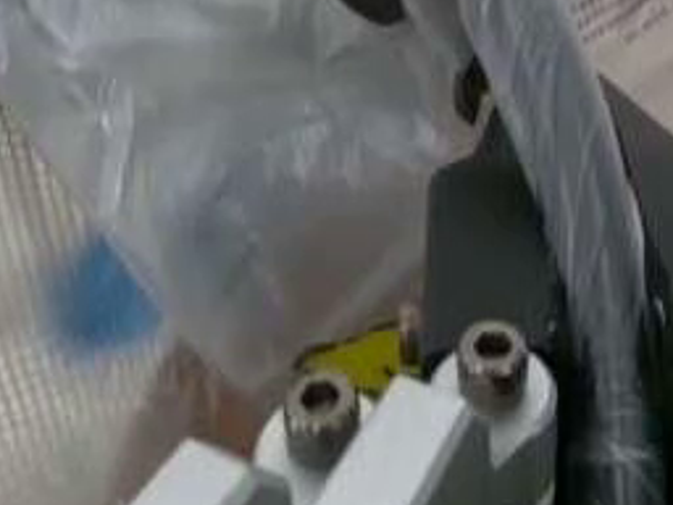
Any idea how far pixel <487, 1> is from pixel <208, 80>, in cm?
8 centimetres.
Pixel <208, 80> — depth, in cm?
17 centimetres.
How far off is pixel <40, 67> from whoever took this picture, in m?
0.18 metres.
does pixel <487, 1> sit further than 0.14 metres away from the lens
No.
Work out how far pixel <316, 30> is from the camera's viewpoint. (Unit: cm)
16 centimetres.
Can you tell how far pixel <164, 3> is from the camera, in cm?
17 centimetres.
